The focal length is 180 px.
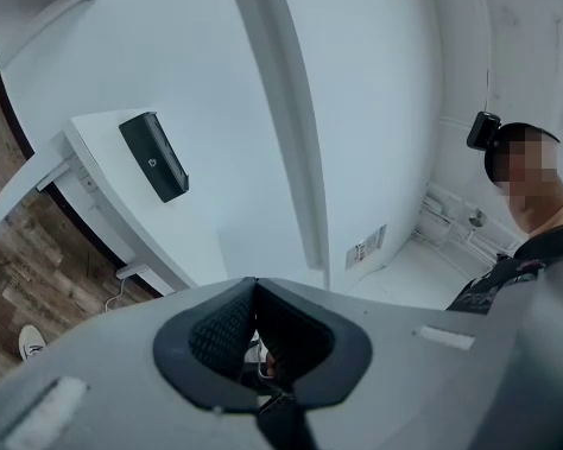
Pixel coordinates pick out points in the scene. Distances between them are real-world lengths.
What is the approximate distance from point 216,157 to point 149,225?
1.988ft

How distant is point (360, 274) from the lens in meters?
2.512

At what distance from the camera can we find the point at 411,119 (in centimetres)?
123.4

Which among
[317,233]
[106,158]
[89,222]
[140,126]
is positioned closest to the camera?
[106,158]

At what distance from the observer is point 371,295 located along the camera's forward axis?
2.788 meters

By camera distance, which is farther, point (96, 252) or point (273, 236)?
point (273, 236)

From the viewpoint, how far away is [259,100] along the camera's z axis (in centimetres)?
74.2

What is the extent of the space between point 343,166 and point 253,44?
0.866m

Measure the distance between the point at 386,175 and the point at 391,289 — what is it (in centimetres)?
218.1

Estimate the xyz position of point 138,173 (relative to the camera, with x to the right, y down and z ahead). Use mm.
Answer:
(-335, -111, 327)

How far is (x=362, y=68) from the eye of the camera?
75.0cm

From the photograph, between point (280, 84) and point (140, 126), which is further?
point (280, 84)

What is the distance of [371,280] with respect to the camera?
2901mm

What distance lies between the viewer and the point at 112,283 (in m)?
0.812

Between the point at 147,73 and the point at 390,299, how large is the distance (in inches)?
145.92

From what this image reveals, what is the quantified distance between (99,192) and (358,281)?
3.266 metres

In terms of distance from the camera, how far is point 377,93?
899mm

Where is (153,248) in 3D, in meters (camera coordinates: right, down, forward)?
(-0.272, 0.061, 0.332)

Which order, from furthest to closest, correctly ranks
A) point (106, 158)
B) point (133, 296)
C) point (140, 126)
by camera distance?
point (133, 296), point (140, 126), point (106, 158)

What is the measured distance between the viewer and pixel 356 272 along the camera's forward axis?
236.5 centimetres

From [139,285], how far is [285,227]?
1.196 metres

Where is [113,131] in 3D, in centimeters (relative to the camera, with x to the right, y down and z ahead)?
(-35.7, -19.1, 24.6)
